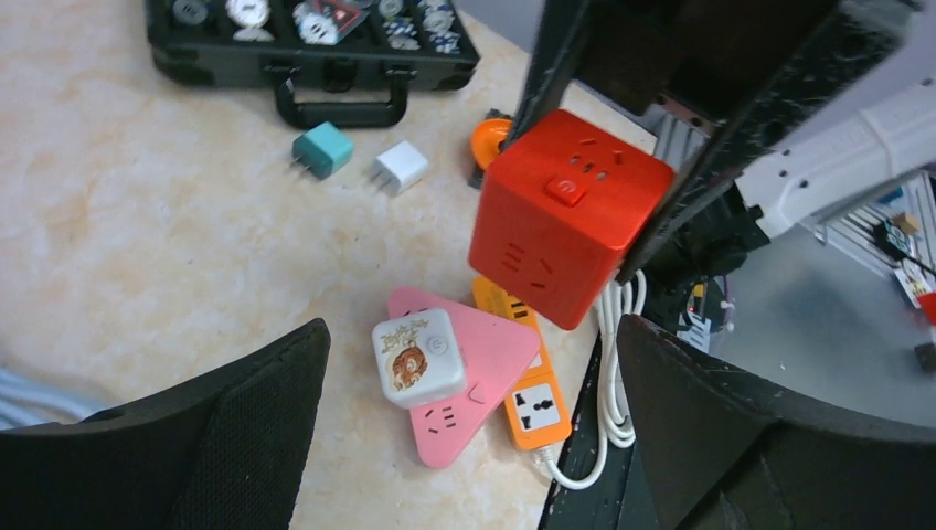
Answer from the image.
1. If this photo were flipped top to bottom, would the red cube socket appear to the left or right of the white charger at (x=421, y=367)?
Right.
2. To increase the gap between the white charger and the red cube socket by moving only the white charger, do I sweep it right or left in the image?
Left.
3. By the rule that equal-sized things look smaller with distance, which of two equal-sized objects at these positions would seem smallest, the red cube socket or the white charger?
The white charger.
4. A robot must reject the incorrect claim about distance to the camera. Which does it reject: the red cube socket is nearer or the white charger is nearer?
The white charger is nearer.
